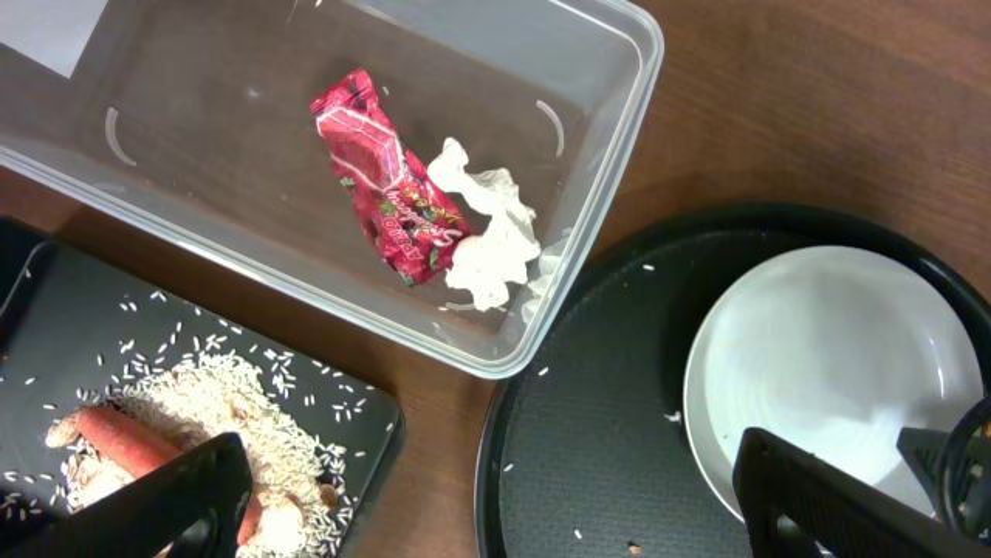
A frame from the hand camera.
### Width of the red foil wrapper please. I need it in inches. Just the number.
1.8

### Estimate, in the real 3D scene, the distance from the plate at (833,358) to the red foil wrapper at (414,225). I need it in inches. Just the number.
11.2

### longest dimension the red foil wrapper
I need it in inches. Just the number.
5.1

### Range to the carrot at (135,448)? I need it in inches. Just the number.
11.4

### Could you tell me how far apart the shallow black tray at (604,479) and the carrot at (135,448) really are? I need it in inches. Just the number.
11.1

